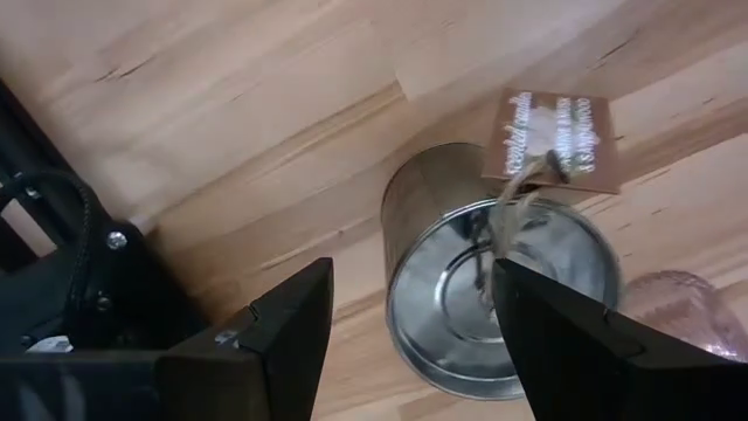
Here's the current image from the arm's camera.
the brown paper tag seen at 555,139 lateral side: Right
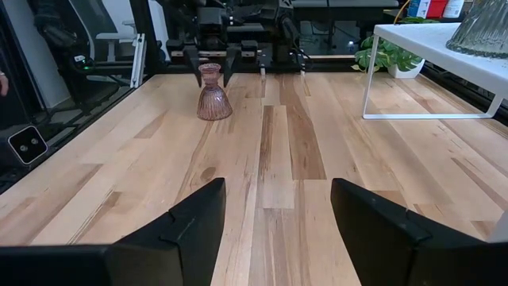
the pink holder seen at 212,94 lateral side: Left
